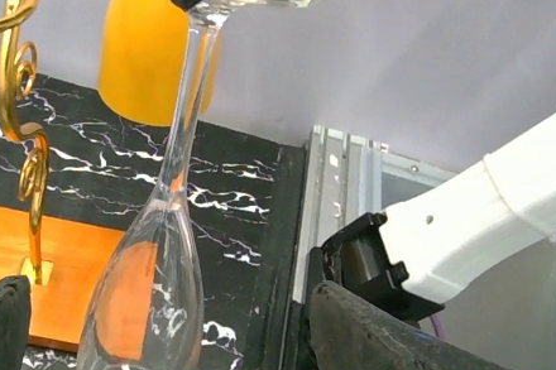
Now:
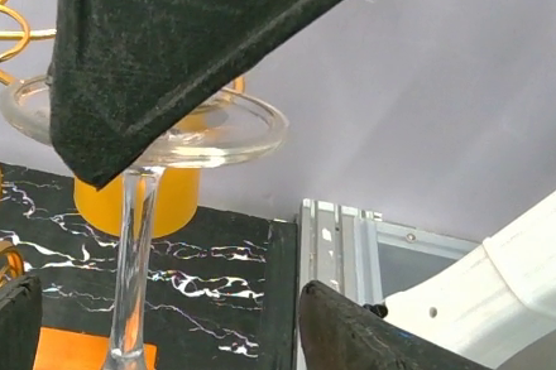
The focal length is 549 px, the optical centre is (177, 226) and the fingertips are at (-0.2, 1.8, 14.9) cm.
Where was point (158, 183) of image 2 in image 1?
[217, 35]
